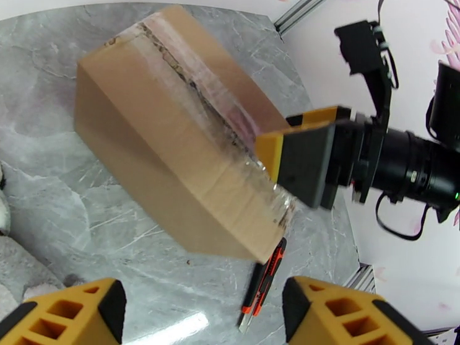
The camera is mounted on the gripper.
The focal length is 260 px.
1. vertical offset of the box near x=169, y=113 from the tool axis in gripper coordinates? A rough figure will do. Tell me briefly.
You'd move 25 millimetres up.
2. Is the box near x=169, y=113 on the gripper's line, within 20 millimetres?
no
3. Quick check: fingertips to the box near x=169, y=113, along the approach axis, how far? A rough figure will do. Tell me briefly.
The box near x=169, y=113 is 142 millimetres ahead.
